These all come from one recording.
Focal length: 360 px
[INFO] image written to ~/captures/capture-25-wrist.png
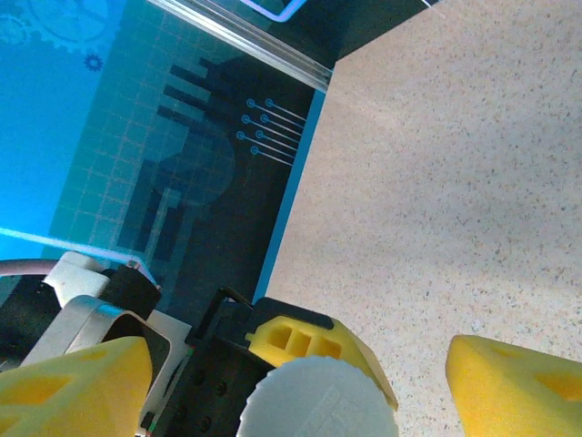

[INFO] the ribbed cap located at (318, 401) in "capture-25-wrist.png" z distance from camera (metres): 0.088
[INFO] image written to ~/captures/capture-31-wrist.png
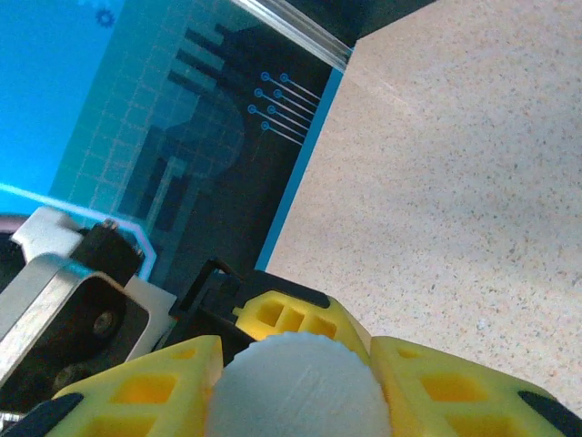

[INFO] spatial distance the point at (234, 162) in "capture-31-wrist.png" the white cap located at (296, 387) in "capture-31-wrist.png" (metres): 0.695
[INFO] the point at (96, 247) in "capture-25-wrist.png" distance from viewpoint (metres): 0.657
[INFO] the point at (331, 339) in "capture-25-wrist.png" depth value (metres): 0.149
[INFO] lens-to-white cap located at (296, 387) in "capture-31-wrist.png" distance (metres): 0.074
